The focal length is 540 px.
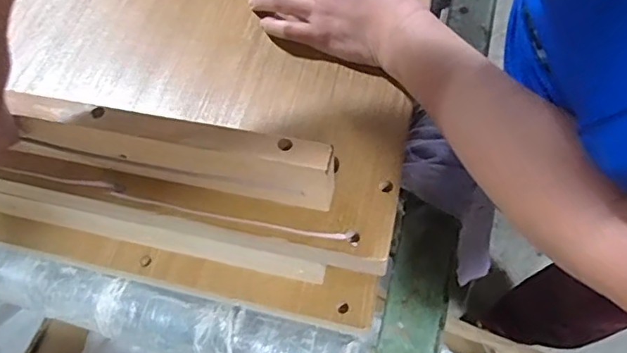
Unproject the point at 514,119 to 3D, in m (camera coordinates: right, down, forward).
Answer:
(0.122, -0.036, 0.342)

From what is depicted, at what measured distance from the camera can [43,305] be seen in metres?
0.496

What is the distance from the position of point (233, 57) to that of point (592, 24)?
28.7cm

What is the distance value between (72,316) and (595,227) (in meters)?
0.424

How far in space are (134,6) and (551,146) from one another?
0.379m

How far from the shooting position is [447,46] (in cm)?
38.6

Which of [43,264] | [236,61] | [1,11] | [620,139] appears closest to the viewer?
[620,139]

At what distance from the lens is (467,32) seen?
25.01 inches

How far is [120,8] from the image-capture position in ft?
1.624

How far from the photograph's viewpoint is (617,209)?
29.1 cm

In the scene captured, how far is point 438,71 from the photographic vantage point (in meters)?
0.387

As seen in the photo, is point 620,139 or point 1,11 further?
point 1,11

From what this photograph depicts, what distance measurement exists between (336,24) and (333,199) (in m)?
0.147

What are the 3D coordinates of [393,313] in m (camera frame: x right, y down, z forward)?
(0.066, 0.115, 0.481)

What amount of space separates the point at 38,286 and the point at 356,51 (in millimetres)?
359

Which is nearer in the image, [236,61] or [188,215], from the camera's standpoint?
[188,215]

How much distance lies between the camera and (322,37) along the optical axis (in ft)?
1.445

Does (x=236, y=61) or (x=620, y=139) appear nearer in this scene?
(x=620, y=139)

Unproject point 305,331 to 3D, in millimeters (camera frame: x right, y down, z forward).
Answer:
(-8, 129, 472)

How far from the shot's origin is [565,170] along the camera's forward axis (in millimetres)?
314

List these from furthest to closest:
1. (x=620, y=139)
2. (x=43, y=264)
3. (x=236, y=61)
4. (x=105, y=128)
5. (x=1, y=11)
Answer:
(x=43, y=264), (x=236, y=61), (x=105, y=128), (x=1, y=11), (x=620, y=139)

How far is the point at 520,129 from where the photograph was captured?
1.106ft
